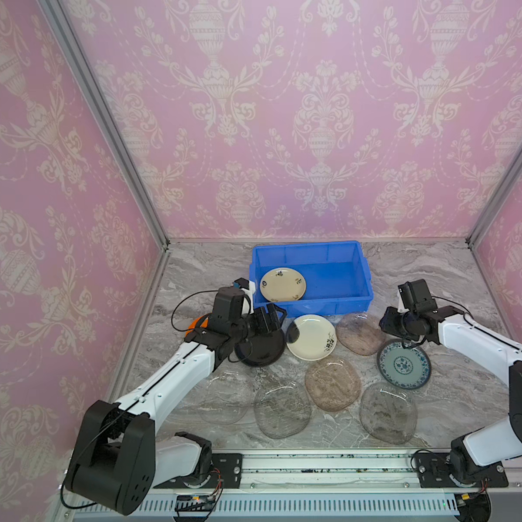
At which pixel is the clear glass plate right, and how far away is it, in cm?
(384, 405), 85.0 cm
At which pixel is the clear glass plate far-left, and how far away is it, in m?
(227, 401), 0.861 m
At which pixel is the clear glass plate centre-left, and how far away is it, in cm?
(282, 410), 84.5 cm
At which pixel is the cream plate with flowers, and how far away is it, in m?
(309, 336), 0.977 m
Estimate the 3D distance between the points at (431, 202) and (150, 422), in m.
1.069
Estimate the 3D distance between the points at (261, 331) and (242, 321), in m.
0.057
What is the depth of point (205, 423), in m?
0.820
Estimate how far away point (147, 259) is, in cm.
118.6
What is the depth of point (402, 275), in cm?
113.8
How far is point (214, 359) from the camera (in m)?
0.604
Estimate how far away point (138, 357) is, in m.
0.946
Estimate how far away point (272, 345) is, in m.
0.946
